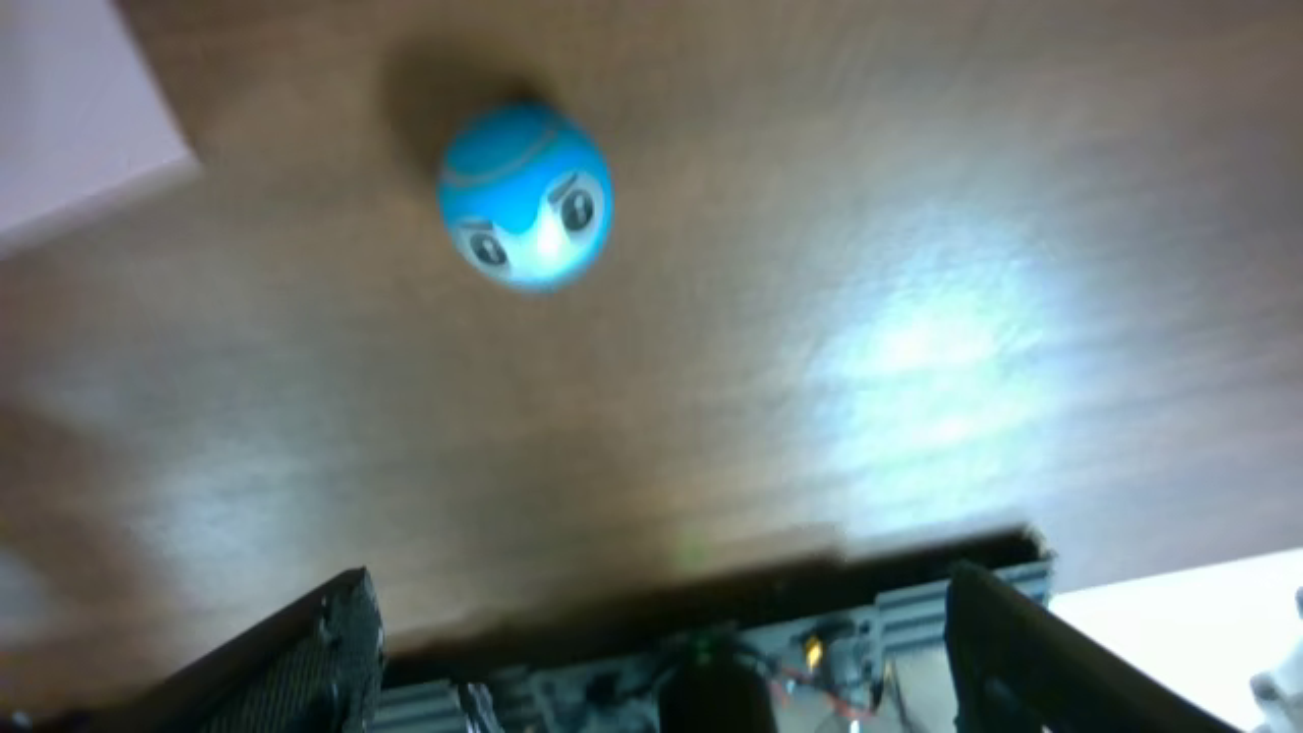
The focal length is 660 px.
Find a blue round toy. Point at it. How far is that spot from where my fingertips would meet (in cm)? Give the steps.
Where the fingertips would meet: at (644, 606), depth ≈ 9.5 cm
Blue round toy: at (522, 176), depth ≈ 20.2 cm
Forward = object depth - fingertip depth = 20.2 - 9.5 = 10.7 cm
Right of the fingertips ≈ -3.7 cm
Down from the fingertips ≈ -9.2 cm
Total distance = sqrt(forward^2 + right^2 + down^2) = sqrt(10.7^2 + (-3.7)^2 + (-9.2)^2) = 14.6 cm
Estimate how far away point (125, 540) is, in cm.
33.2
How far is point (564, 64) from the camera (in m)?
0.237
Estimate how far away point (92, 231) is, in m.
0.256
